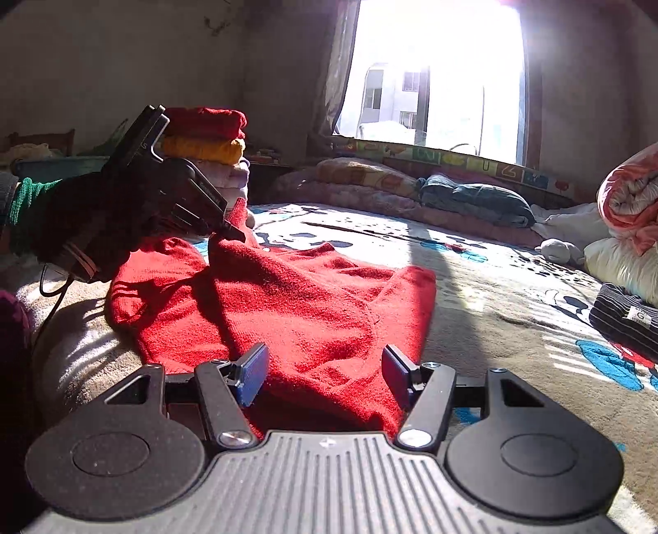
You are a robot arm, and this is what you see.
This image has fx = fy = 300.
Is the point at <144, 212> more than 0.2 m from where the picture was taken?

Yes

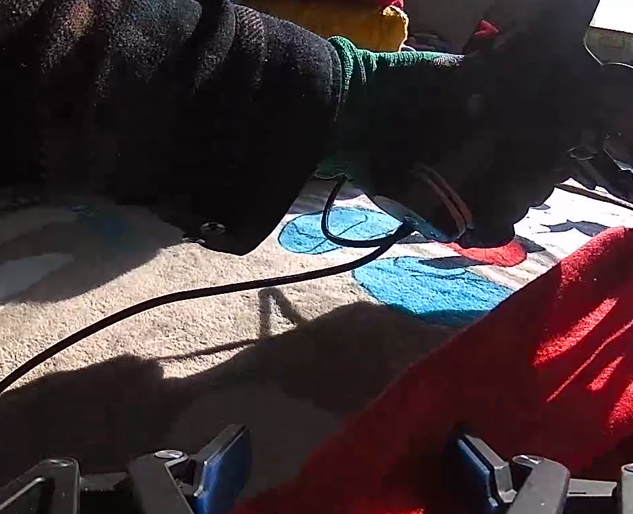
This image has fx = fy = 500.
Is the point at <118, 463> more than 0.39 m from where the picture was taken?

No

